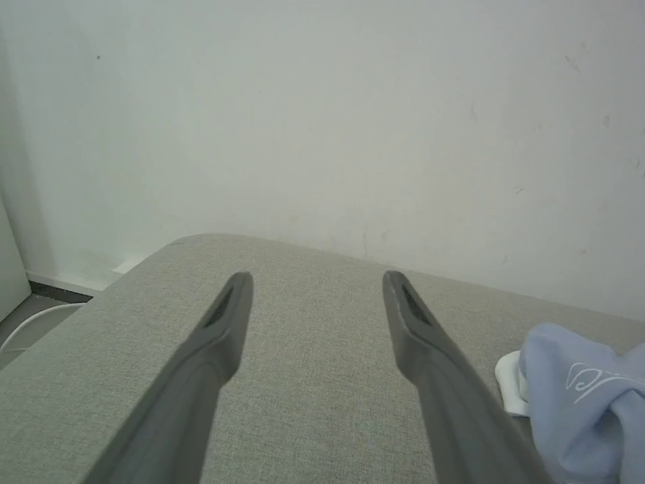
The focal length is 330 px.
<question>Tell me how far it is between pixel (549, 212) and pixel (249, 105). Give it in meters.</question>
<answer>0.552 meters.</answer>
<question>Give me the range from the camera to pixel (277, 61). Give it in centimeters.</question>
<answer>52.5 centimeters.</answer>
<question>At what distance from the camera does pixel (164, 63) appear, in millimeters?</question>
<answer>557 millimeters.</answer>
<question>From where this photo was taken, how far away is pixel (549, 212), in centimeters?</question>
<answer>55.9 centimeters.</answer>
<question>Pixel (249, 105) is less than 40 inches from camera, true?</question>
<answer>Yep.</answer>
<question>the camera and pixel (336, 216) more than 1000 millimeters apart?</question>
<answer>Nope.</answer>
